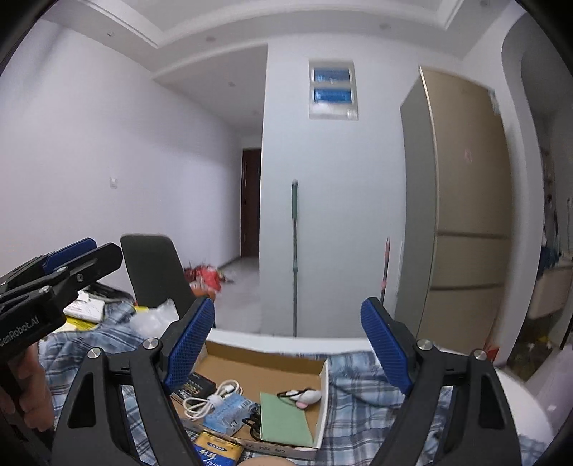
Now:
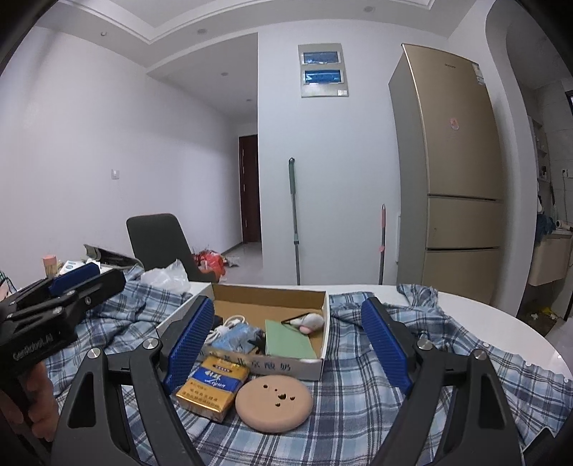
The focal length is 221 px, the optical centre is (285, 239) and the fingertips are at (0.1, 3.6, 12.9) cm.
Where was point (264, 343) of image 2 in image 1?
[259, 423]
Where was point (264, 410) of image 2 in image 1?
out of view
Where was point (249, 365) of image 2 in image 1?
[243, 444]
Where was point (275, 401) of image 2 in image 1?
out of view
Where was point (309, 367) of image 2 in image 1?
[303, 452]
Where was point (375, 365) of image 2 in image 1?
[369, 446]
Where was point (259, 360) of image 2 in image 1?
[254, 444]
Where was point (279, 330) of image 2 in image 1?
[274, 405]
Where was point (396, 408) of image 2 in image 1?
out of view
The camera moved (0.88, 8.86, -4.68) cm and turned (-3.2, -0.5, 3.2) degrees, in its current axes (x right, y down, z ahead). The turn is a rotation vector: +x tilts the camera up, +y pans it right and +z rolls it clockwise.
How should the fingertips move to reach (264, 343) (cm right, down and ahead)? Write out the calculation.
Match in image 1: (259, 423)
Lens distortion: too large to triangulate
Depth by eye ≈ 27.6 cm
Right of the camera ≈ -2.8 cm
Down from the camera ≈ 14.2 cm
From the fingertips = (right, down, depth) - fingertips = (-2.8, 14.2, 27.6) - (0.1, 3.6, 12.9) = (-2.9, 10.6, 14.7) cm
Between the fingers? no
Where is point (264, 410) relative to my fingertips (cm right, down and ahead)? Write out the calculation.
Match in image 1: out of view, so can't triangulate
Depth by eye ≈ 17.1 cm
Right of the camera ≈ -2.1 cm
Down from the camera ≈ 17.1 cm
From the fingertips = (right, down, depth) - fingertips = (-2.1, 17.1, 17.1) - (0.1, 3.6, 12.9) = (-2.2, 13.5, 4.2) cm
Between the fingers? no
